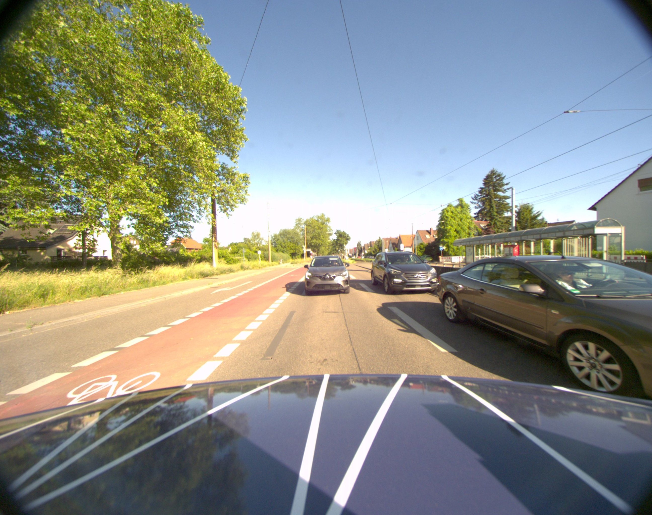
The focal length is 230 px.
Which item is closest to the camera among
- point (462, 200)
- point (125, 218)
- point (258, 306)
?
point (258, 306)

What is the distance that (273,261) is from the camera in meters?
43.0

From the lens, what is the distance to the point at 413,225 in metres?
64.7

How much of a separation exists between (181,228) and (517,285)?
19.2 meters

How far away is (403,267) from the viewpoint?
902 cm

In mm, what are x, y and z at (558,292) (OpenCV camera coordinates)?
(3750, 522, 3712)

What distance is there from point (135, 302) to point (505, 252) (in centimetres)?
2325

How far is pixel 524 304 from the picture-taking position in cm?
302

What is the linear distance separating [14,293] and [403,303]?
1174cm

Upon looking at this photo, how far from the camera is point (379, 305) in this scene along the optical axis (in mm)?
7479

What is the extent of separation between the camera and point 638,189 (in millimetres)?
23384

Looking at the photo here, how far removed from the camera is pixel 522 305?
297cm

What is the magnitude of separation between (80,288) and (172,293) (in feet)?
9.87

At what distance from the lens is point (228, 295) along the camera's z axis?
10598 mm

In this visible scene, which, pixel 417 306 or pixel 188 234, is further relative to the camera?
pixel 188 234

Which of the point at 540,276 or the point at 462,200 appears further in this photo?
the point at 462,200

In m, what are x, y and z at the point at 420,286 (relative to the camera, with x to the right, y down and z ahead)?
(3.30, 0.92, 8.13)

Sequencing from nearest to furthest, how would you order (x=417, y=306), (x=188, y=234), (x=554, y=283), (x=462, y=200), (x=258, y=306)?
(x=554, y=283), (x=417, y=306), (x=258, y=306), (x=188, y=234), (x=462, y=200)

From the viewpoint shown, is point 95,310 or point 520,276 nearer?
point 520,276

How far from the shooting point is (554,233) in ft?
43.3

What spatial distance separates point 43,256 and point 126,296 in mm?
32430

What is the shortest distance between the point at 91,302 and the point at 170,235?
1078 cm

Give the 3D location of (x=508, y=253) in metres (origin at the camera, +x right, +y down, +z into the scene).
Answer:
(13.90, -0.52, 17.57)
